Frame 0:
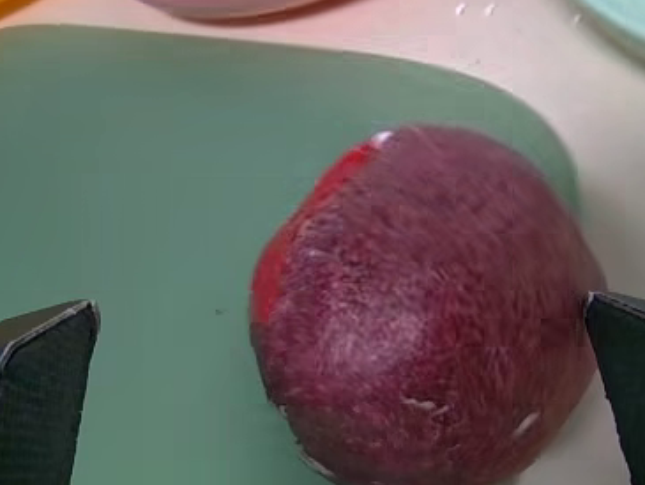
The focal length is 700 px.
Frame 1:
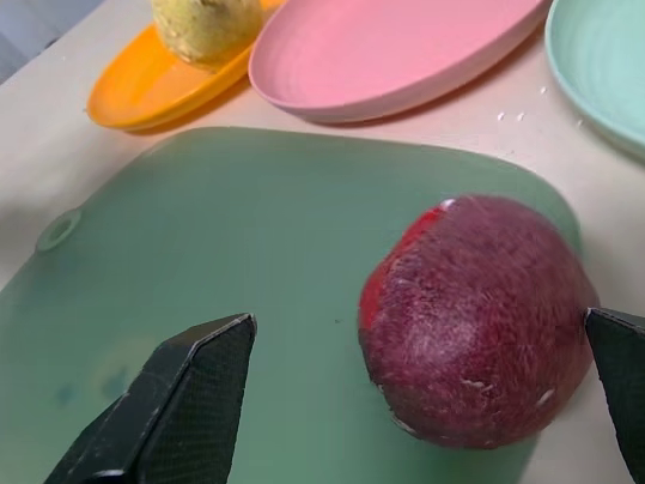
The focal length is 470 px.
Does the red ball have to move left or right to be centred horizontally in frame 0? left
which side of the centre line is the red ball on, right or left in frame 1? right
